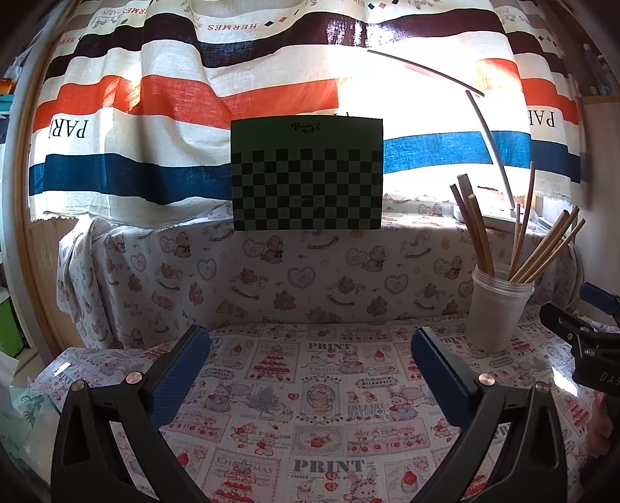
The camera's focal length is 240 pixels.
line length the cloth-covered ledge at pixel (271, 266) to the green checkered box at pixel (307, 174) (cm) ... 12.8
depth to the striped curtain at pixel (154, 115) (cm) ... 23.4
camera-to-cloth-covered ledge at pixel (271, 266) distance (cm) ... 30.8
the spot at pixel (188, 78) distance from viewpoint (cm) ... 23.1
